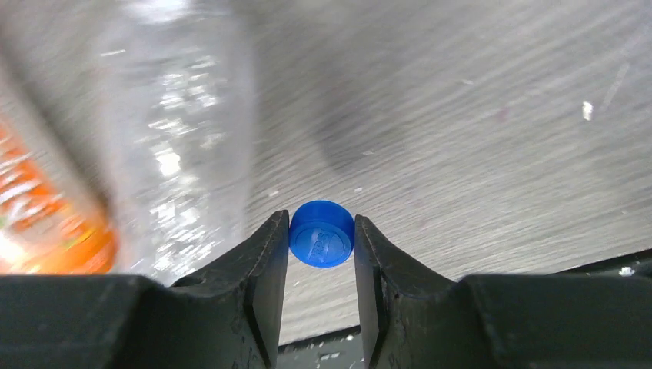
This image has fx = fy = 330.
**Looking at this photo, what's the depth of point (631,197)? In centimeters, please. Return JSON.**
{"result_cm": 16.3}

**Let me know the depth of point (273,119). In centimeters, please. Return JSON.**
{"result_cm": 17.0}

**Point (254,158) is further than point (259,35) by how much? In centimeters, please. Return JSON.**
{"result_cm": 3.6}

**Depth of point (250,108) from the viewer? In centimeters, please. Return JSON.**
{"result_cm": 16.8}

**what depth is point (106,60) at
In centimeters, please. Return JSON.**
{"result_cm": 16.5}

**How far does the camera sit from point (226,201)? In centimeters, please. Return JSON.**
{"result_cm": 20.4}

